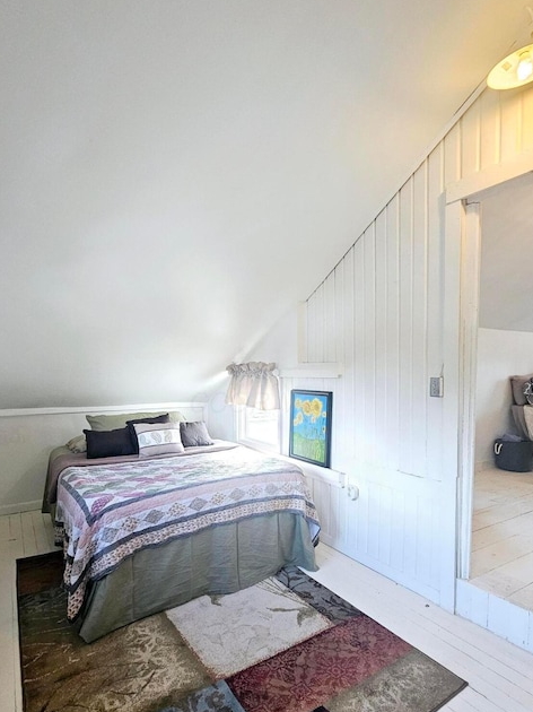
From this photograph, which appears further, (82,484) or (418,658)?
(82,484)

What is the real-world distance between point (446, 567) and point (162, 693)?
1.57m

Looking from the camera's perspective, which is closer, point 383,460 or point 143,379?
point 383,460

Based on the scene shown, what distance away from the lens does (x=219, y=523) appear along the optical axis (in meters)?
2.32

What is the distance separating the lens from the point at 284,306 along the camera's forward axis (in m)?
3.48

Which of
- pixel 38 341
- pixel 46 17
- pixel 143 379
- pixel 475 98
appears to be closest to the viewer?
pixel 46 17

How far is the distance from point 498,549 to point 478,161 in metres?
2.24

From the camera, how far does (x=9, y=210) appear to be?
2.12m

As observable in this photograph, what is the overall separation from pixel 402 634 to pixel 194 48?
9.10ft

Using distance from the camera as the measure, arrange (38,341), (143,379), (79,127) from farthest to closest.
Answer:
(143,379) → (38,341) → (79,127)

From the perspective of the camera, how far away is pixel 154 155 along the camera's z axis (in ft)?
6.81

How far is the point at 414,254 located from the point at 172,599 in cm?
244

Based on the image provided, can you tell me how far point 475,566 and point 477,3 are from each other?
2.69m

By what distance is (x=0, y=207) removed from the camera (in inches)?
82.2

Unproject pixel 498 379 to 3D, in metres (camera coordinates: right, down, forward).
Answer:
(2.63, 0.30, 4.61)

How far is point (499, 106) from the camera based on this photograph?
213 centimetres

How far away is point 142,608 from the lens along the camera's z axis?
6.68 feet

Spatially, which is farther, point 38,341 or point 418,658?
point 38,341

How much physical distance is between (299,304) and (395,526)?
1.86 metres

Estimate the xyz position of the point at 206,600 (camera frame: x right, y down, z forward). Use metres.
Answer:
(-0.35, 1.44, 2.20)

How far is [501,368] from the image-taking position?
4.66 m

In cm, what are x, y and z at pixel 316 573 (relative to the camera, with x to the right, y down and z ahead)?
(33, 144, 251)

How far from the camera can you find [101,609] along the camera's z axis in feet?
6.15
